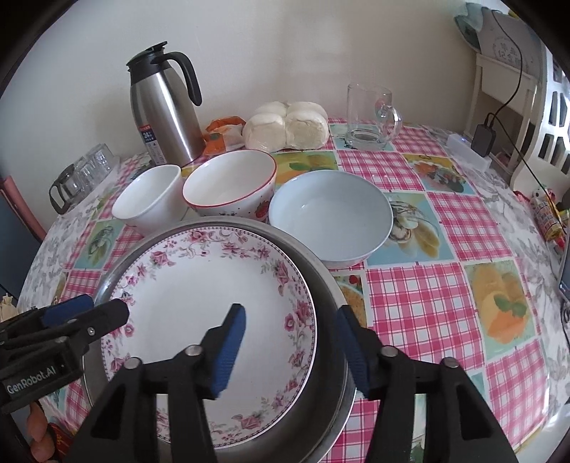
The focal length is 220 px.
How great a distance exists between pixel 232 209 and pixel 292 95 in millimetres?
426

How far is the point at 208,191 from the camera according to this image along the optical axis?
0.886ft

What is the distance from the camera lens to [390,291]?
195mm

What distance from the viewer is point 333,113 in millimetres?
480

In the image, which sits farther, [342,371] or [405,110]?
[405,110]

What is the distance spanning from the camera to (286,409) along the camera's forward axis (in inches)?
4.02

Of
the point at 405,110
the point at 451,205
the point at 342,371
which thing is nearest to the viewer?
the point at 342,371

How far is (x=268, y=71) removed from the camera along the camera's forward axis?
0.393 meters

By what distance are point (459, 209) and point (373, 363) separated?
29.9 cm

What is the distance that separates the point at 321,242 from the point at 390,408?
0.167 metres

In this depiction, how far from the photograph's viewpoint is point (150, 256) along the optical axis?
177 millimetres

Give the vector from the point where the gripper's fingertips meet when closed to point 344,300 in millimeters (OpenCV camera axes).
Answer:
(36, -3, 12)

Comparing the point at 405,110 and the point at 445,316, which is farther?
the point at 405,110

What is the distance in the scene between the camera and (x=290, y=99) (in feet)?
1.494

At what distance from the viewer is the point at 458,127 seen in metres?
0.435

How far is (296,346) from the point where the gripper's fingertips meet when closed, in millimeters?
31

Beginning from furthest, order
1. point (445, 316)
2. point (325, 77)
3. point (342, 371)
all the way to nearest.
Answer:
point (325, 77) → point (445, 316) → point (342, 371)

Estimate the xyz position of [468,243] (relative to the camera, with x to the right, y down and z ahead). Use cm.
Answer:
(23.1, -1.0, 21.3)

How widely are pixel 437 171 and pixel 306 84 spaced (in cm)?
36.6

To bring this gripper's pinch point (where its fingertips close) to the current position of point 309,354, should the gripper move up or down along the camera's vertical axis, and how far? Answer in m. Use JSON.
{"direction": "down", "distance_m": 0.028}

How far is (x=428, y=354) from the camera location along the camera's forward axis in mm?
152

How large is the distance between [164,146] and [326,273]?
0.399m

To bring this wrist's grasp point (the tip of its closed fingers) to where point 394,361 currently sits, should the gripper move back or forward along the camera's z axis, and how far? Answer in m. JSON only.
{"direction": "back", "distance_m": 0.061}

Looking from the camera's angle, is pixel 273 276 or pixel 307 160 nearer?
pixel 273 276

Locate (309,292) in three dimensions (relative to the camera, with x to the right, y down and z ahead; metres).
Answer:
(0.014, 0.028, 0.147)

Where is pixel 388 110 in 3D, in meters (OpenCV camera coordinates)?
(0.161, -0.226, 0.273)

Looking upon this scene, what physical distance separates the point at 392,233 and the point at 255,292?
0.168 meters
